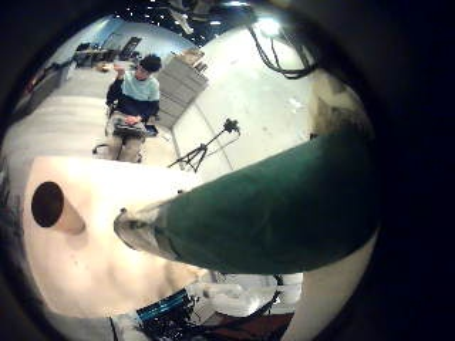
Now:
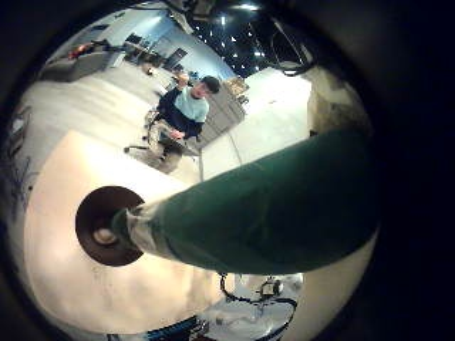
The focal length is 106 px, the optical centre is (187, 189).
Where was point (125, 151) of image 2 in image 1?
[94, 152]
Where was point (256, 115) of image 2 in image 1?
[219, 79]
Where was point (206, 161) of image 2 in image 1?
[179, 138]
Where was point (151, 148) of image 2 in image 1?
[108, 142]
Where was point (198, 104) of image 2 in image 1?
[146, 84]
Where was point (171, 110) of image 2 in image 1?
[121, 99]
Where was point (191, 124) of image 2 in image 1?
[145, 105]
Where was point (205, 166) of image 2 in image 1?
[179, 144]
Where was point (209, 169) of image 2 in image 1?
[184, 145]
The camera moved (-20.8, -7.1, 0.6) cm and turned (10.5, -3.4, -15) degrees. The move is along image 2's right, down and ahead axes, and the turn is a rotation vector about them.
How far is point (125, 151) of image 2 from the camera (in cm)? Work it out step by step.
Same point in image 1: (94, 152)
Lens distortion: too large to triangulate
Depth by eye: about 119.9 cm
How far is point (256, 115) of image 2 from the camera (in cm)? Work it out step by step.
Same point in image 1: (219, 79)
Lens distortion: too large to triangulate
Depth by eye: about 150.8 cm
